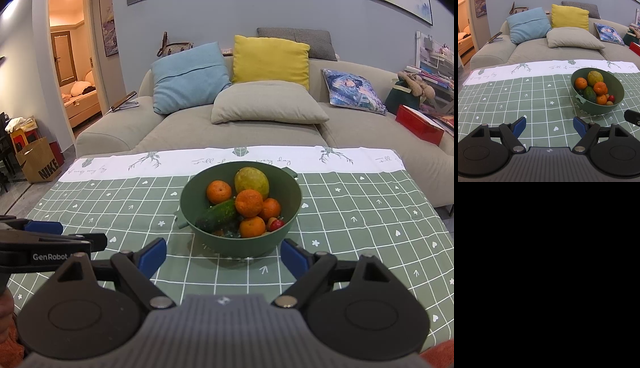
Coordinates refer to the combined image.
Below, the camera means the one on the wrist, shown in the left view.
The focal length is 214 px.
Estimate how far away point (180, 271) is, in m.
0.32
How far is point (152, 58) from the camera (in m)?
1.28
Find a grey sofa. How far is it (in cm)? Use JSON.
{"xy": [227, 125], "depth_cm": 78.2}
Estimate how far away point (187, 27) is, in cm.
113.0
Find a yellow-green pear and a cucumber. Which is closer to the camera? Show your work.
Yellow-green pear: pixel (251, 179), depth ~ 36.6 cm
Cucumber: pixel (218, 215), depth ~ 30.9 cm
Depths: 30.9 < 36.6
Answer: cucumber
